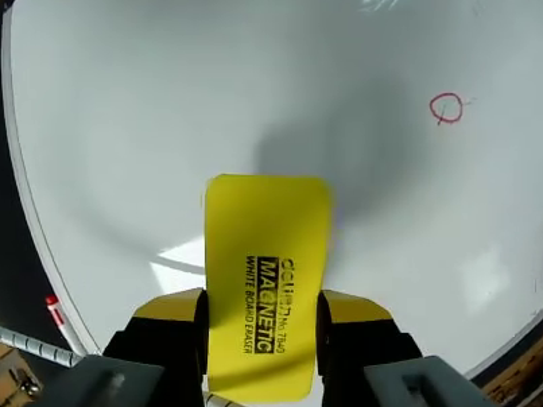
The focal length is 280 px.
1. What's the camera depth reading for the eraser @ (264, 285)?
around 0.109m
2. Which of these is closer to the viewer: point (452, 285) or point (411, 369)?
point (411, 369)
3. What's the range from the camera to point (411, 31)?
around 0.167m
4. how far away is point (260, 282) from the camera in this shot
around 0.109m
